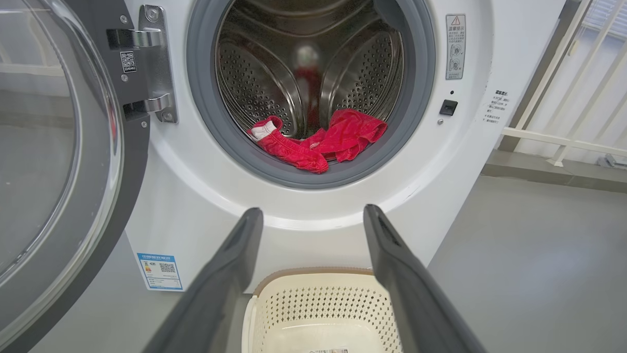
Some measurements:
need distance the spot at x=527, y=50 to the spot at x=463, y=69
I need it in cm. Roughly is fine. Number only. 8
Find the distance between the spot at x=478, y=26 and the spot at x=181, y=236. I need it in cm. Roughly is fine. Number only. 53
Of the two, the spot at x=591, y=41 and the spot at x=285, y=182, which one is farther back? spot at x=591, y=41
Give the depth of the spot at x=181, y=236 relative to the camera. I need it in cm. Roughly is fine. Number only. 43
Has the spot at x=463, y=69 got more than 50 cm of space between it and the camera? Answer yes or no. no
